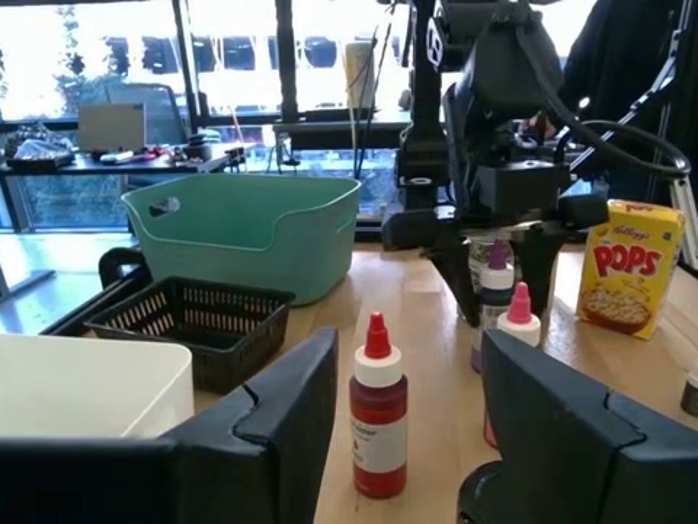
**How far does the camera sit from point [338, 481]? Use cm.**
About 30.5 cm

**Depth of point [303, 114] from the viewer? Use cm.**
About 127.4 cm

**Which of these two is further from the camera: point [633, 261], point [160, 157]?**
Point [160, 157]

**Give me the depth of point [439, 227]. Use cm.**
About 38.0 cm

**how about point [649, 418], is it farther than 3 cm from the camera**
Yes

**Give the depth of point [137, 201] relative to the camera. Use cm.**
About 61.0 cm

**How far apart, point to point, are point [338, 481] and point [303, 114]? Use cm.**
About 111.5 cm

